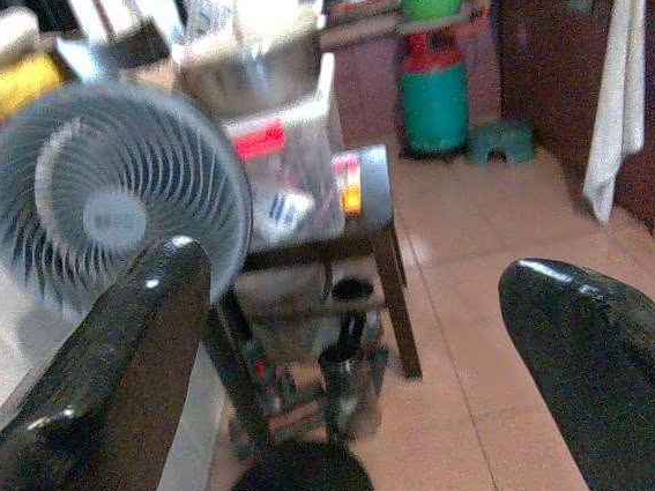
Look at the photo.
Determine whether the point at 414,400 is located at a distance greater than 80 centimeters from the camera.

yes

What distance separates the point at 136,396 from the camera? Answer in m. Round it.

approx. 0.07 meters

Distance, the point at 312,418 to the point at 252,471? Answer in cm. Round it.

approx. 15 centimeters

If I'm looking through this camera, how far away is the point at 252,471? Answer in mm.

approx. 928 millimeters

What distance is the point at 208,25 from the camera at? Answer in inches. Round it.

approx. 32 inches

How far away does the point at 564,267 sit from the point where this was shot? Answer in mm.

approx. 89 millimeters

